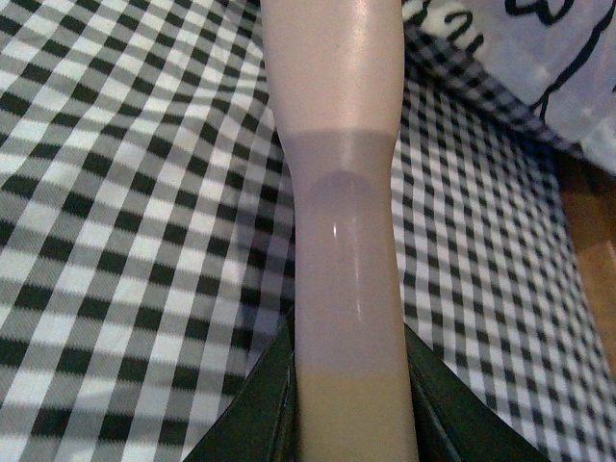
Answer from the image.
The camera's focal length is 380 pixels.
Input: Looking at this photo, what's the depth of the brush handle at column 342, row 242?
(A) 33 cm (B) 4 cm (C) 17 cm (D) 8 cm
Output: (D)
Input: In this photo, does pixel column 126, row 410 lie less than 30 cm from the point the shot was taken from?
(A) Yes (B) No
Output: (A)
Input: How far is it from pixel column 277, row 340 over to the brush handle at column 342, row 242?
(A) 3 cm (B) 5 cm
Output: (A)
Input: Measure the straight-line distance from pixel column 11, row 292 to pixel column 460, row 265.
(A) 24 cm (B) 42 cm
Output: (A)
Input: distance from camera to pixel column 426, row 132?
(A) 31 cm (B) 59 cm (C) 111 cm
Output: (A)
Input: Is it the case that pixel column 277, row 340 is closer to the camera than pixel column 33, row 20?
(A) Yes (B) No
Output: (A)
